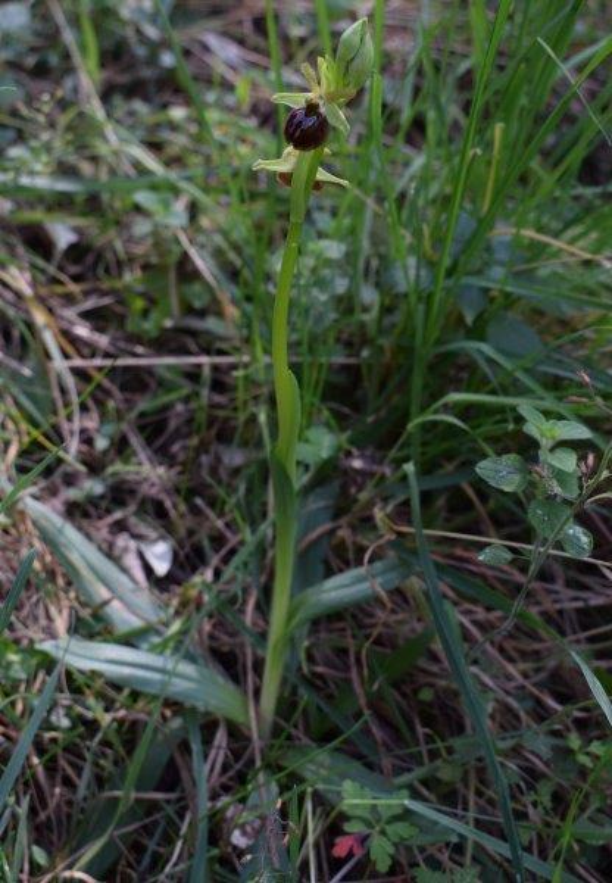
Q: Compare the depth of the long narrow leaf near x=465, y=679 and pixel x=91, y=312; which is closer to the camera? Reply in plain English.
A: When the long narrow leaf near x=465, y=679 and pixel x=91, y=312 are compared by distance to the camera, the closer is the long narrow leaf near x=465, y=679.
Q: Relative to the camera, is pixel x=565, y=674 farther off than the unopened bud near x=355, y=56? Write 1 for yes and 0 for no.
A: 1
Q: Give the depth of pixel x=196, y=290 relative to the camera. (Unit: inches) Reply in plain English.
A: Along the camera's viewing axis, pixel x=196, y=290 is 24.7 inches out.
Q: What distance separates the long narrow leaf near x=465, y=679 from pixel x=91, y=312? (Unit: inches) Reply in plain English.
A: The estimated distance from pixel x=91, y=312 to the long narrow leaf near x=465, y=679 is 10.4 inches.
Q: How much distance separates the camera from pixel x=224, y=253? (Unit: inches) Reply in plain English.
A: Looking through the camera, pixel x=224, y=253 is about 25.0 inches away.
